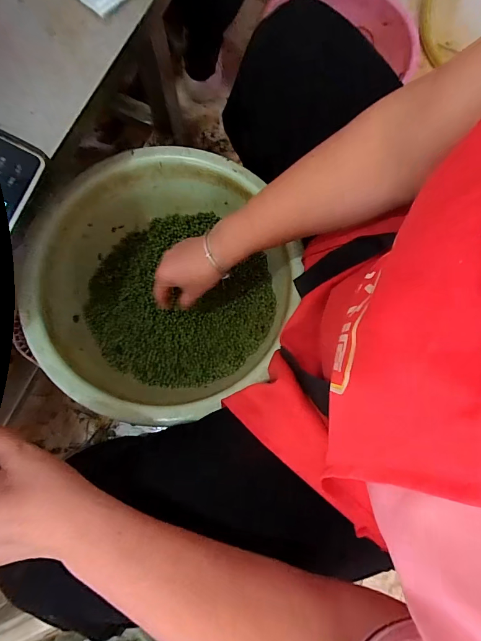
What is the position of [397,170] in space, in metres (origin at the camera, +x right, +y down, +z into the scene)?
(0.136, -0.129, 0.307)

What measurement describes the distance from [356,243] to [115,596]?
14.68 inches

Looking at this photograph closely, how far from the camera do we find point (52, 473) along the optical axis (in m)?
0.258

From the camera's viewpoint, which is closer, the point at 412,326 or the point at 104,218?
the point at 412,326

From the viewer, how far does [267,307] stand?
54.4 centimetres

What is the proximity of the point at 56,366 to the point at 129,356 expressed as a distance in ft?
0.421

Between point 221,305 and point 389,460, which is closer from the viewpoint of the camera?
point 389,460

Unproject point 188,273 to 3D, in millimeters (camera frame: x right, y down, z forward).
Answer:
(-61, -56, 421)

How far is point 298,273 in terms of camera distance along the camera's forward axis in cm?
48.6

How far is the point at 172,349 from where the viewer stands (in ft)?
1.860

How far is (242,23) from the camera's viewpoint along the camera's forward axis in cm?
98.0

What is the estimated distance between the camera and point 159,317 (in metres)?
0.575

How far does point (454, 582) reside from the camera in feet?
0.445

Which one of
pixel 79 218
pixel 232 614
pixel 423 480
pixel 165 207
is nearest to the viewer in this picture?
pixel 423 480

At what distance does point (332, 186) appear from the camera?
330 millimetres

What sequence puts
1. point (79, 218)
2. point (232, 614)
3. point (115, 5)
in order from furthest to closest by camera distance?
1. point (79, 218)
2. point (115, 5)
3. point (232, 614)

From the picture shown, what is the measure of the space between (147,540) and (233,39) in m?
1.223

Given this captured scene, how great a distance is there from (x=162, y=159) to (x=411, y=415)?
488 mm

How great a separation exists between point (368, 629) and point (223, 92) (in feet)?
3.463

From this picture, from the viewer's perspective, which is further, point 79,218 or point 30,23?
point 79,218

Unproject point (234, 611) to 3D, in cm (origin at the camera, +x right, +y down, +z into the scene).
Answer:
(-0.4, 18.2, 22.2)

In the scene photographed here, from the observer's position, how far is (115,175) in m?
0.525

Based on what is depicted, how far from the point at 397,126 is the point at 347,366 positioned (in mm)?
198
